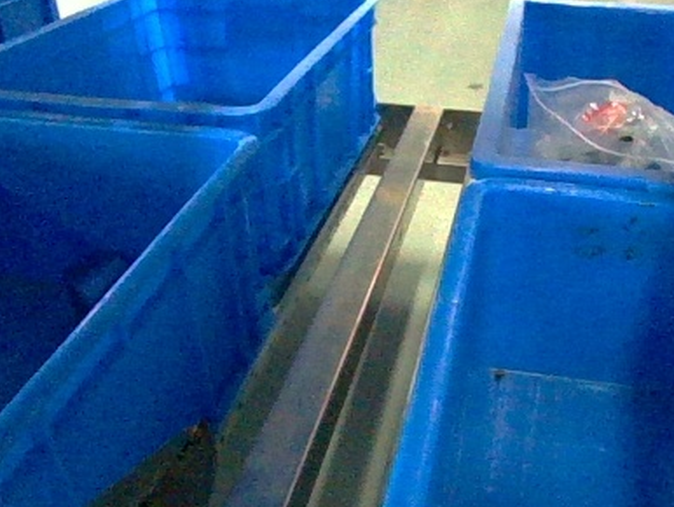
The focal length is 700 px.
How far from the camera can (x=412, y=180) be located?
76.4 cm

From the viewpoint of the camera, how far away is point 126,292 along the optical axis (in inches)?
14.19

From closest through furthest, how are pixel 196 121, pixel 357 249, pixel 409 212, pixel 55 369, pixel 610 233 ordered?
pixel 55 369
pixel 610 233
pixel 196 121
pixel 357 249
pixel 409 212

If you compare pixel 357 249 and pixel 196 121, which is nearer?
pixel 196 121

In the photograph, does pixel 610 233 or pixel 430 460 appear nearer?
pixel 430 460

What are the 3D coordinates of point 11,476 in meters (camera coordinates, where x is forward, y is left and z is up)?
(0.280, 0.124, -0.086)

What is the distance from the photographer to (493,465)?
0.440 m

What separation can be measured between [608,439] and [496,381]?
87mm

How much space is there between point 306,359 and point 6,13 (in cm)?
65.0

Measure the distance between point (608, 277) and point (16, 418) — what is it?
0.345 meters

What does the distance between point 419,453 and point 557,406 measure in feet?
0.822

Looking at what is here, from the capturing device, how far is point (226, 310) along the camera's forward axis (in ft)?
1.592

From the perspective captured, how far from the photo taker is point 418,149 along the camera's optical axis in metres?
0.825

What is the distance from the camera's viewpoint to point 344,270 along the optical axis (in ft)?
2.012

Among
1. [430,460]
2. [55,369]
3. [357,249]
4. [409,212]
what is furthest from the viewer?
[409,212]

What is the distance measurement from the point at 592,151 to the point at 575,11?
244 millimetres

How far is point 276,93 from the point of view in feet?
1.898

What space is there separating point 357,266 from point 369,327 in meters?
0.066

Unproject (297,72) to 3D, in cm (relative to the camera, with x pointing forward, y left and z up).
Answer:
(62.9, 3.3, 15.8)

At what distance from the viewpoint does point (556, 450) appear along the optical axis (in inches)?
17.59

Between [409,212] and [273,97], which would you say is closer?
[273,97]

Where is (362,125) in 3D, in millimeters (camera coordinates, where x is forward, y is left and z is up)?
(860, -32, 155)

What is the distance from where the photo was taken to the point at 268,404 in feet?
1.773
